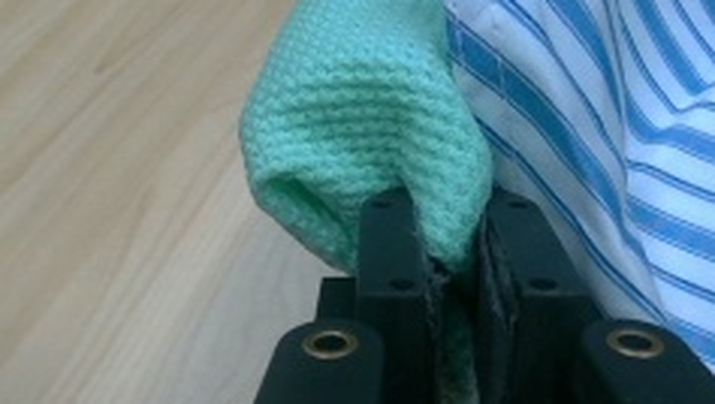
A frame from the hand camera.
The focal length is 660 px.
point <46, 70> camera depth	0.315 m
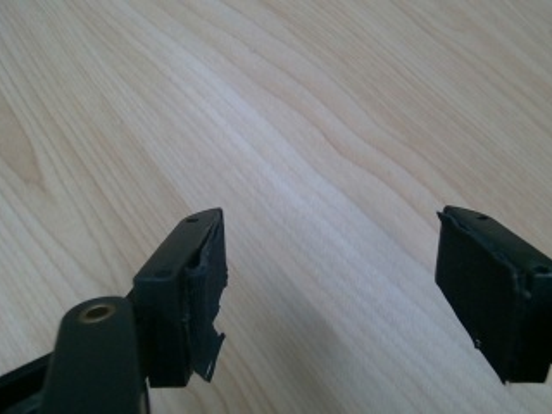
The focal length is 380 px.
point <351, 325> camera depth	0.141 m
